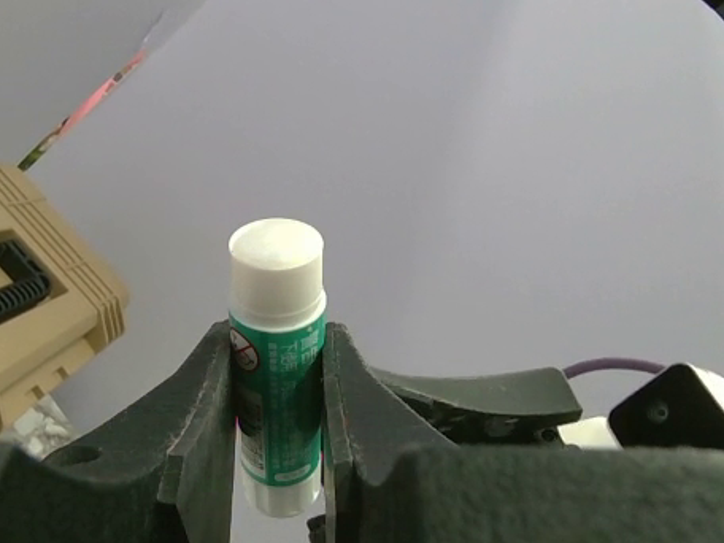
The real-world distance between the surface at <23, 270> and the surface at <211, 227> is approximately 12.4 in.
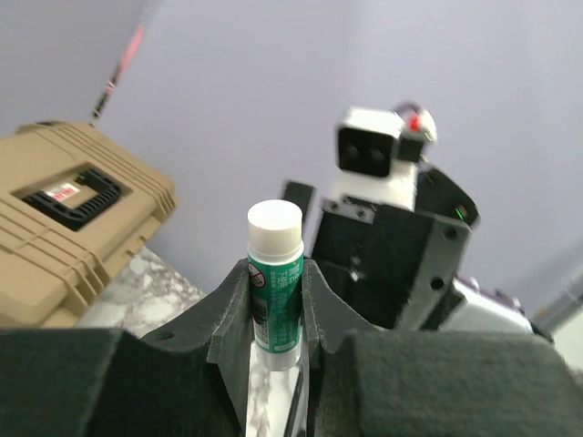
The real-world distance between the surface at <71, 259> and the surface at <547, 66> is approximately 31.4 in.
